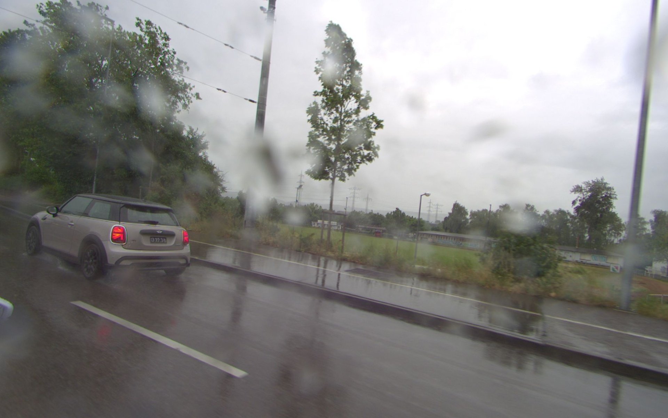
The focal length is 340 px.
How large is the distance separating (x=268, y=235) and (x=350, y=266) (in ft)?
14.7

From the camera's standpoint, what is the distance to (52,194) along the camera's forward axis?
28.3 m

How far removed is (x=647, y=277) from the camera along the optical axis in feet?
242

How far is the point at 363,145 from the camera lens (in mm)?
12082

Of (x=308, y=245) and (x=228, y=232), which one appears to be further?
(x=228, y=232)

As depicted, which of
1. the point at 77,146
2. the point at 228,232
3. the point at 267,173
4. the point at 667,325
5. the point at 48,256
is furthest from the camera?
the point at 77,146

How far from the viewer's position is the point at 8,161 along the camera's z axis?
151 ft

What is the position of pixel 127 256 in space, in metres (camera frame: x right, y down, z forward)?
(-3.29, 0.58, 5.43)

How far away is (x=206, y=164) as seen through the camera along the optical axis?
84.6 ft

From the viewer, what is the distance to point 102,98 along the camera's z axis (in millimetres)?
20816

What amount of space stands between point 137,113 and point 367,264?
17.2m

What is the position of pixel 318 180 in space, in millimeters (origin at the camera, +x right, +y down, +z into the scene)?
(-621, -1323, 12658)

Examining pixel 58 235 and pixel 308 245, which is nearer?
pixel 58 235

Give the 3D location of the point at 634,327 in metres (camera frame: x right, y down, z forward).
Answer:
(5.93, 2.08, 6.81)

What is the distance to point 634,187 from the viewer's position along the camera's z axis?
8.17m

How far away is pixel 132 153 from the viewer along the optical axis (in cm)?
2118

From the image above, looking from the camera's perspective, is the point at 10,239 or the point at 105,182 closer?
the point at 10,239

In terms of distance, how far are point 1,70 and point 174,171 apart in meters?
15.5

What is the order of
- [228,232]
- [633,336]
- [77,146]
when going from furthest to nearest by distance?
[77,146], [228,232], [633,336]

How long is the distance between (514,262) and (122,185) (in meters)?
21.3

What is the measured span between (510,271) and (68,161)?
27.9 m

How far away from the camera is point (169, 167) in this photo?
21571mm

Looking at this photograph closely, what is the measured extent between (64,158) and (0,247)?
19.0 metres
